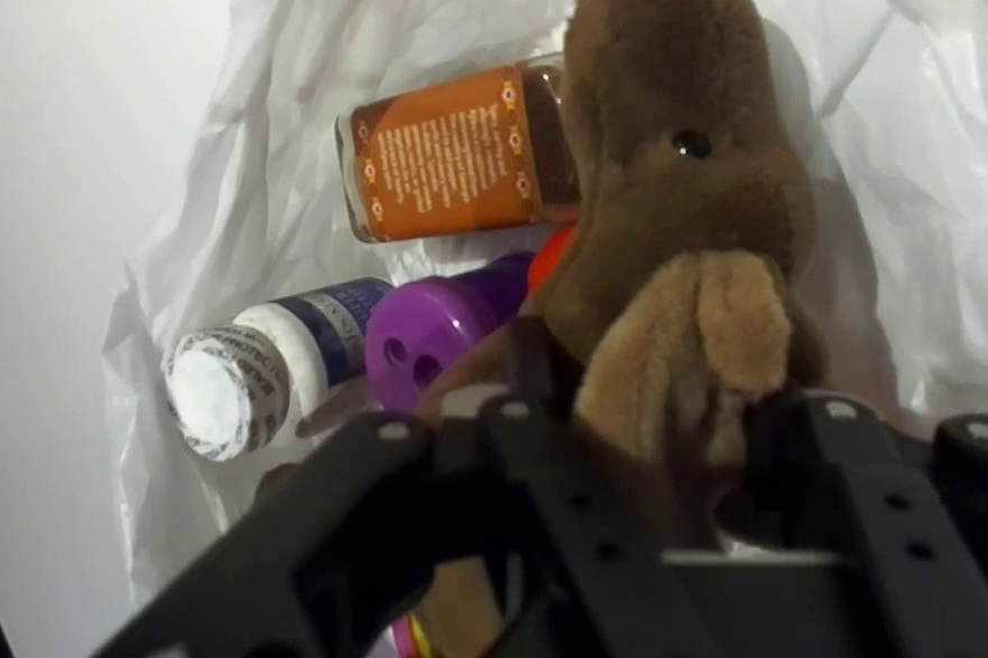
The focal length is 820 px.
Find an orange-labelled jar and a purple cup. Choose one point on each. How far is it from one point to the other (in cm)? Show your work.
Orange-labelled jar: pixel (448, 154), depth ~ 22.6 cm
Purple cup: pixel (431, 324), depth ~ 22.1 cm
Difference across the image ~ 4.7 cm
Depth difference = 22.6 - 22.1 = 0.5 cm
Straight-line distance = sqrt(difference across the image**2 + depth difference**2) = sqrt(4.7**2 + 0.5**2) = 4.7 cm
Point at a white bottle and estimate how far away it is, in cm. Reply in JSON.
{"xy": [274, 368], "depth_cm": 24.1}
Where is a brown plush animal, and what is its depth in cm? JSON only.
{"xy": [671, 110], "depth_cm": 15.7}
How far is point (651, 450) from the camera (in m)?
0.12
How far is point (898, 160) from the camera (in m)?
0.18
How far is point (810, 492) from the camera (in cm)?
11.6
